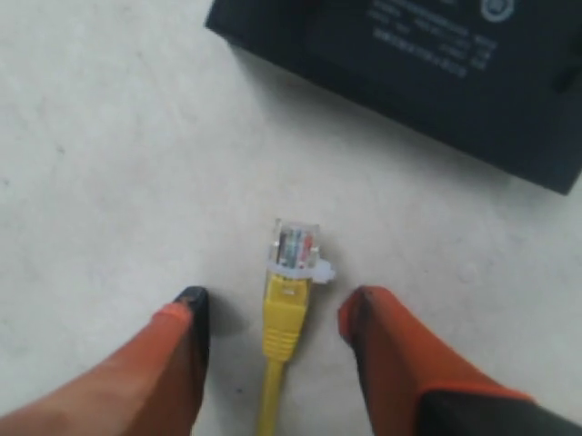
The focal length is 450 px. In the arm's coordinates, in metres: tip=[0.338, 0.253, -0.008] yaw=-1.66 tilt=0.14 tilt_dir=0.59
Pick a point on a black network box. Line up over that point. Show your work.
Black network box: pixel (482, 74)
Going straight down, the gripper lands at: (287, 317)
Error right in the image ≈ 0.039 m
Error up in the image ≈ 0.063 m
Image right, in the arm's axes = (cos(yaw), sin(yaw)) = (cos(-1.66), sin(-1.66)) = (-0.089, -0.996)
Image up, in the arm's axes = (-sin(yaw), cos(yaw)) = (0.996, -0.089)
Move = error right * image right + error up * image up = 0.039 * (-0.089, -0.996) + 0.063 * (0.996, -0.089) = (0.059, -0.044) m
Goal = tip + move = (0.338, 0.253) + (0.059, -0.044) = (0.397, 0.209) m
Length of the move = sqrt(0.059^2 + (-0.044)^2) = 0.074 m
Lined up to begin with (within 0.02 m)? 0.074 >= 0.02, so no
